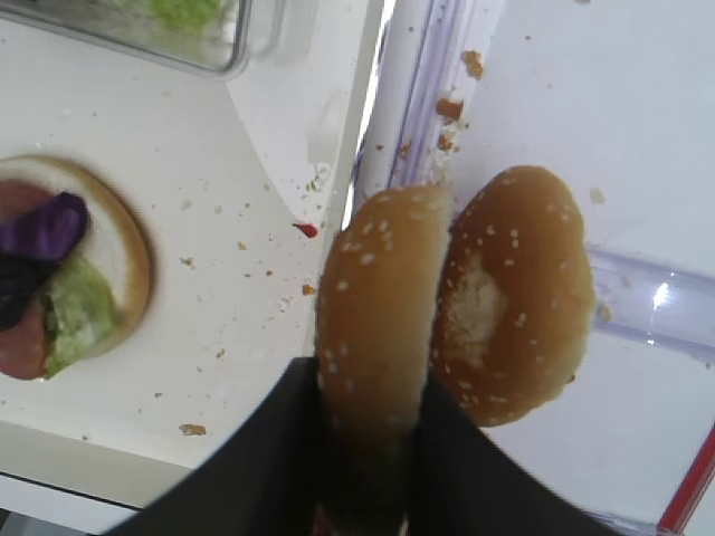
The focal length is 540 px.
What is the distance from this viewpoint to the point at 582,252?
0.15 metres

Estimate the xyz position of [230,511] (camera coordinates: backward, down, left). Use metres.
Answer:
(-0.064, 0.031, 0.015)

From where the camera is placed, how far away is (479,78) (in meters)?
0.21

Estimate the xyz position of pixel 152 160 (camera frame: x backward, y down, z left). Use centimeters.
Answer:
(-23.1, -3.8, 8.8)

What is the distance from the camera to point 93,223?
22.3 centimetres

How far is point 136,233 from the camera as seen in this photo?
23.4 centimetres

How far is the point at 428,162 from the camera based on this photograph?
21.9cm

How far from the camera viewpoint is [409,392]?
0.09m

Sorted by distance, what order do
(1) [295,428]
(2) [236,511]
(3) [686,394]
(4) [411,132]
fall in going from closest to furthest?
(2) [236,511], (1) [295,428], (4) [411,132], (3) [686,394]

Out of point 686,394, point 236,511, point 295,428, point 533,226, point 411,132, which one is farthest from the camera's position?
point 686,394

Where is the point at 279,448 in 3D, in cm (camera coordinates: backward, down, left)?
(-7.8, 2.8, 1.1)

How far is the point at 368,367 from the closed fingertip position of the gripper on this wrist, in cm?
3.8

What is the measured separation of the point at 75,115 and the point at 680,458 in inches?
12.08

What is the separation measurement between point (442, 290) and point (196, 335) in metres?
0.14

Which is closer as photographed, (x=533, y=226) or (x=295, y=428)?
(x=295, y=428)

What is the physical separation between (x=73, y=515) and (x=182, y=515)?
314 mm

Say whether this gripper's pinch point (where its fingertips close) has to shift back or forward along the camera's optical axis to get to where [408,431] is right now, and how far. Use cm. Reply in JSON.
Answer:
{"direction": "back", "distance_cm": 3.3}

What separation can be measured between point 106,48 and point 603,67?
0.622ft

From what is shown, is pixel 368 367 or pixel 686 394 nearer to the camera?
pixel 368 367

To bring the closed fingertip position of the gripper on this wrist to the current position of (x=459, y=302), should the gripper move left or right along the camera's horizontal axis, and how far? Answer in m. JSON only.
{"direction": "right", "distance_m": 0.031}

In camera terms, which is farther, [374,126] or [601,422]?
[601,422]

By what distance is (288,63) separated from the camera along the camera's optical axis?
0.21m

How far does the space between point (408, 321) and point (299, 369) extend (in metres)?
0.03

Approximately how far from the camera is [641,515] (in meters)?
0.27

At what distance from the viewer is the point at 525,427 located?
257 mm

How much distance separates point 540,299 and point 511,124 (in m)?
0.09

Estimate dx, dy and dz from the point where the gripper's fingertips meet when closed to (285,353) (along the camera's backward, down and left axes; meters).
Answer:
(-0.138, 0.015, 0.035)
